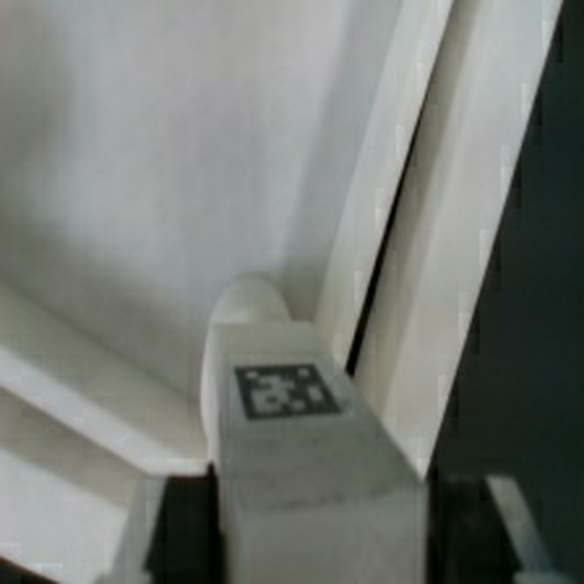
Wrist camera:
Camera-to-pixel [311, 269] range in centimeters? Round it.
Answer:
Roughly 15 cm.
How far does pixel [100, 421] lie from the point of view of this shot in centimeters? Round it.
Answer:
Roughly 12 cm.
Estimate the camera's range to pixel [63, 501]. Use centimeters. Round it.
Answer:
Roughly 12 cm.
depth of pixel [564, 123]
Use centimeters. Round it.
Answer:
Roughly 16 cm.
Give me the depth of pixel [118, 384]. Use centimeters. Round it.
Answer:
Roughly 14 cm.
how far away is pixel [533, 483] from the camera in this shot
Use centimeters. Round it.
Answer:
Roughly 18 cm.
